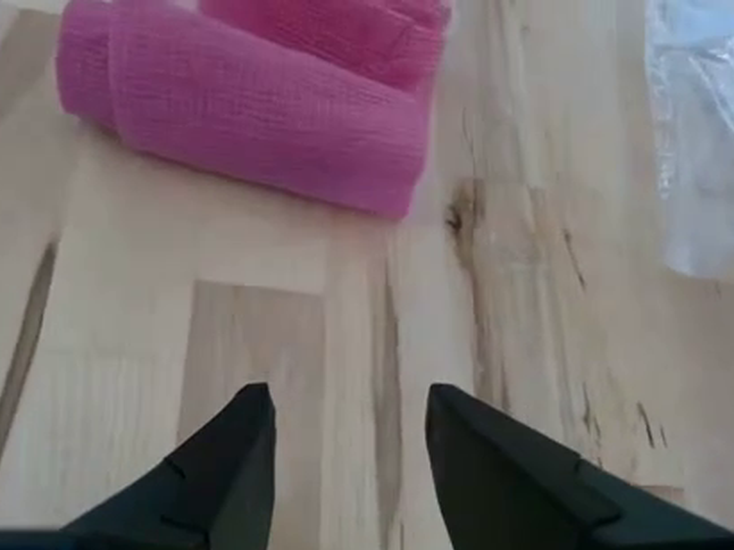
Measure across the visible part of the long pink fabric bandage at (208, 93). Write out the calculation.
Actual span ≈ 11.8 cm
Edges: (59, 47), (424, 161)
Apparent span = √((424 − 59)² + (161 − 47)²) = 382 px
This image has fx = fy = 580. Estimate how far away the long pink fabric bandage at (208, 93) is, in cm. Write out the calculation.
Distance = focal length × actual span ÷ apparent span = 580 × 11.8 ÷ 382 = 17.9 cm
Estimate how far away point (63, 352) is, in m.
0.171
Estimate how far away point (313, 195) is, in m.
0.202
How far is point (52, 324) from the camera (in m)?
0.174
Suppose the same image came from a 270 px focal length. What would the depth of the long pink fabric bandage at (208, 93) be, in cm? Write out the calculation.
Distance = focal length × actual span ÷ apparent span = 270 × 11.8 ÷ 382 = 8.3 cm
